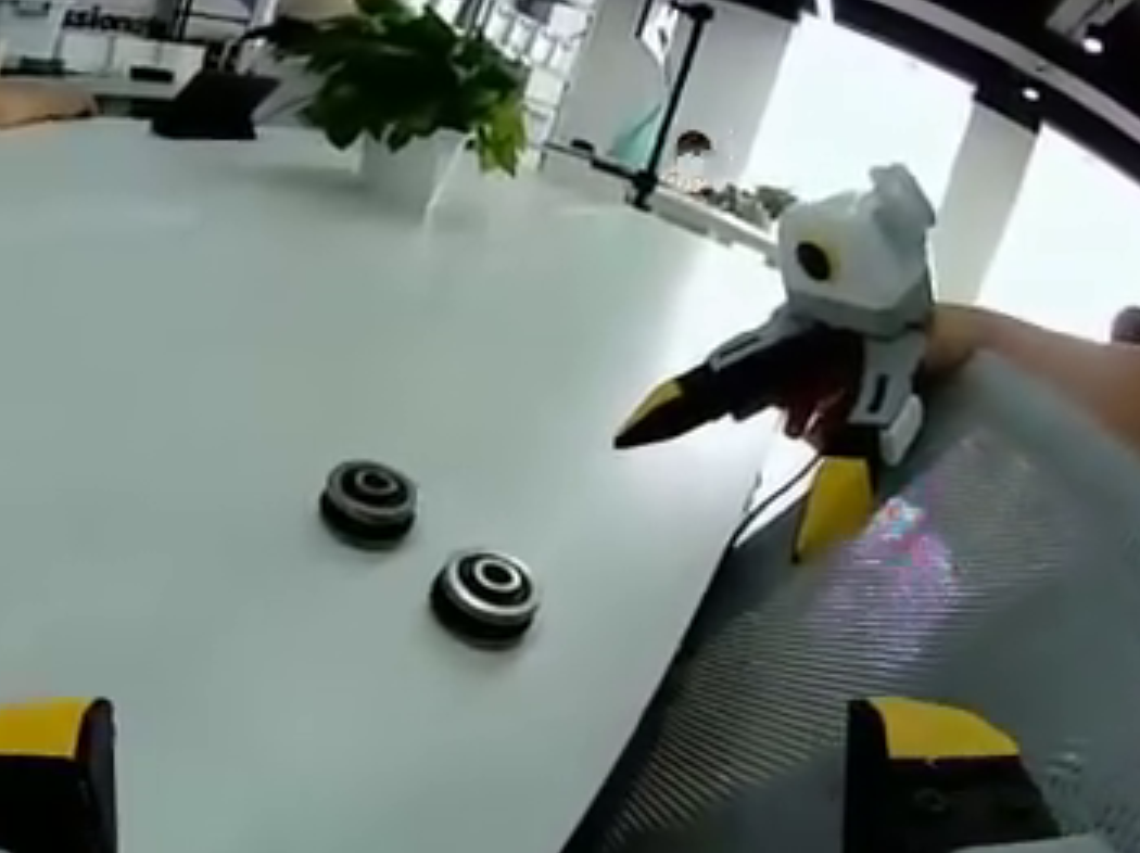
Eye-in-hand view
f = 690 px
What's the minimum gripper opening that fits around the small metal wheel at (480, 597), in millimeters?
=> Around 41 mm
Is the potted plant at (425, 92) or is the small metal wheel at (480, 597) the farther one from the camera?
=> The potted plant
